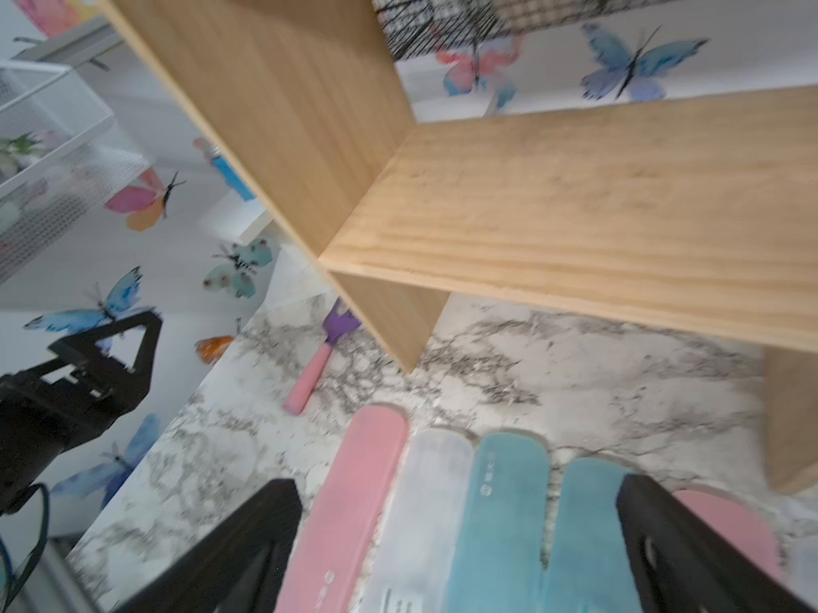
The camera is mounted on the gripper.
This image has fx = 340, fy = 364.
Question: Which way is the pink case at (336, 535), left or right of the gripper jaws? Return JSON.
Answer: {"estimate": "left"}

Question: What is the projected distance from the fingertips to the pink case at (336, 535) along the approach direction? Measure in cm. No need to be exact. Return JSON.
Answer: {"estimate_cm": 17}

